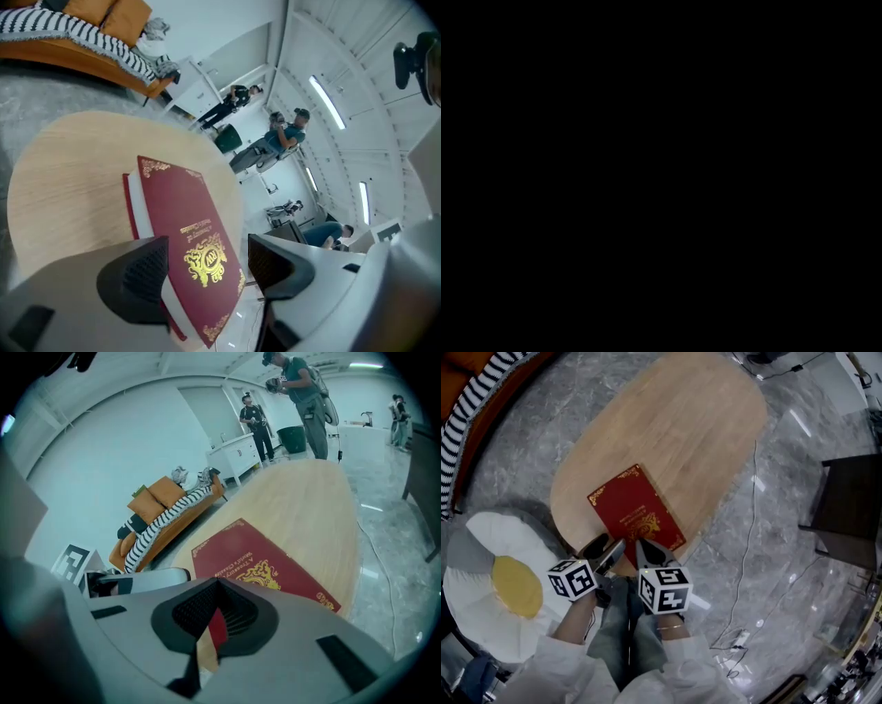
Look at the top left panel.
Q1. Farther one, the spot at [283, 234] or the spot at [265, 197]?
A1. The spot at [265, 197].

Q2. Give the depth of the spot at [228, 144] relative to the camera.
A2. About 319 centimetres.

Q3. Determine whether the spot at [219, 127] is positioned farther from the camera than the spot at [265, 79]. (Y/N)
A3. Y.

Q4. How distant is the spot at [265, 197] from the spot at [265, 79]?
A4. About 379 centimetres.

